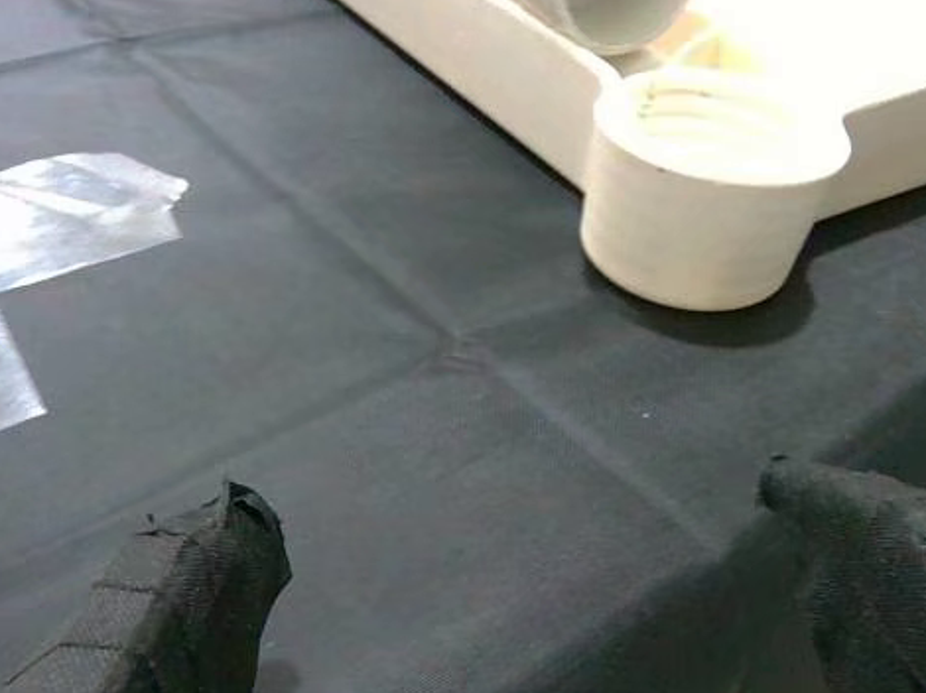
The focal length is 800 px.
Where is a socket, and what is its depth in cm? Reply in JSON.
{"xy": [702, 182], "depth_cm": 17.9}
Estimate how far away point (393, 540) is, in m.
0.15
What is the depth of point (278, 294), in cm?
20.5
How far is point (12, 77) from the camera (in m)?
0.27
